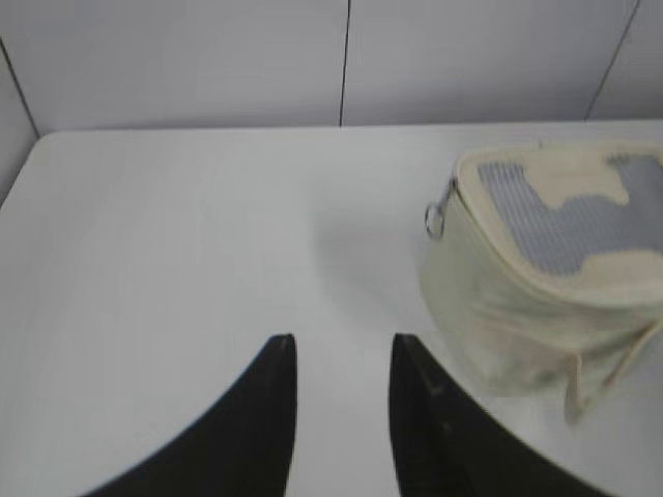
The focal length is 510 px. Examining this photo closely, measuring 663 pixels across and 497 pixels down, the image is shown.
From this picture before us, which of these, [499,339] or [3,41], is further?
[3,41]

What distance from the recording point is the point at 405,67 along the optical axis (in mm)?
657

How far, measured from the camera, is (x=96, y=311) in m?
0.448

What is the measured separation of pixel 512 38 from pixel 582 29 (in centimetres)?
9.3

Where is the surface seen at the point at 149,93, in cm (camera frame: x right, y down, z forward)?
(-22.1, -16.8, 62.4)

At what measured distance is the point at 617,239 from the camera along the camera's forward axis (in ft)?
1.177

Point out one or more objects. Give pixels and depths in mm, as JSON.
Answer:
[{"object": "bag", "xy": [519, 300], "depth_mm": 339}]

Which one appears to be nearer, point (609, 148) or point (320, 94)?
point (609, 148)

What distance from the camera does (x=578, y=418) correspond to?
406 mm

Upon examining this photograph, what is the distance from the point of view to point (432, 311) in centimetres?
46.4

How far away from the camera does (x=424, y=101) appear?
2.281 feet

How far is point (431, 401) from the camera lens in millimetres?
87

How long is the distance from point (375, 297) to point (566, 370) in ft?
0.556

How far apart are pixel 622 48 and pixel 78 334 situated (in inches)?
28.85

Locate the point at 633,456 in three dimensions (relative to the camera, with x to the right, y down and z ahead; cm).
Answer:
(22.8, 17.0, 38.8)

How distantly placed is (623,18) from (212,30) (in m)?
0.514

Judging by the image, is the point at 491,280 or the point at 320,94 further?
the point at 320,94

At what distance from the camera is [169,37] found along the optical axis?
0.584 metres
